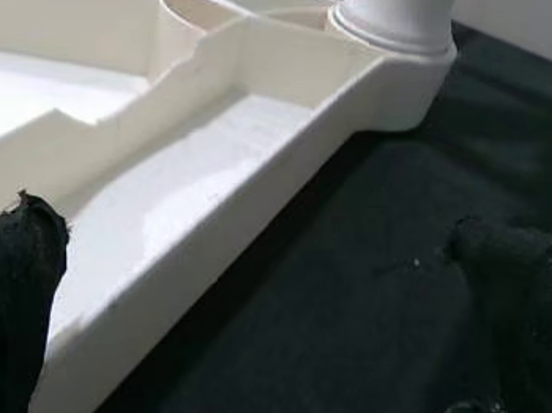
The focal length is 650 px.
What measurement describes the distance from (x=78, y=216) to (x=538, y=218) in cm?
19.5

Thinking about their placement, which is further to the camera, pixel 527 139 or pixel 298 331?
pixel 527 139

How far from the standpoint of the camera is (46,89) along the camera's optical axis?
0.786 feet

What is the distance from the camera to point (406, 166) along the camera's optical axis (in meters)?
0.293

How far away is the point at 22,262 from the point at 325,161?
201 mm

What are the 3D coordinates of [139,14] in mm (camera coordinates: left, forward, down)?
(55, 251, -77)

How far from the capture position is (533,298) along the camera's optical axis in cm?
8.7

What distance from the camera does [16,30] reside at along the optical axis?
248 mm

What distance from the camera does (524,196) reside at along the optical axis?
11.70 inches

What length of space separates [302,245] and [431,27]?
0.367 feet

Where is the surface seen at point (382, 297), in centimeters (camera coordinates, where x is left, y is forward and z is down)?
(-3.4, 21.6, 2.9)

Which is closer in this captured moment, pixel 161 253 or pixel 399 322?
pixel 161 253

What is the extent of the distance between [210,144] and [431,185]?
0.103 m

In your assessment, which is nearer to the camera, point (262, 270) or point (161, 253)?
point (161, 253)

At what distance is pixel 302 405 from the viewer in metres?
0.173

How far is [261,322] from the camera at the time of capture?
19.3cm

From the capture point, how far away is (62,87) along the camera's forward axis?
24.3 centimetres
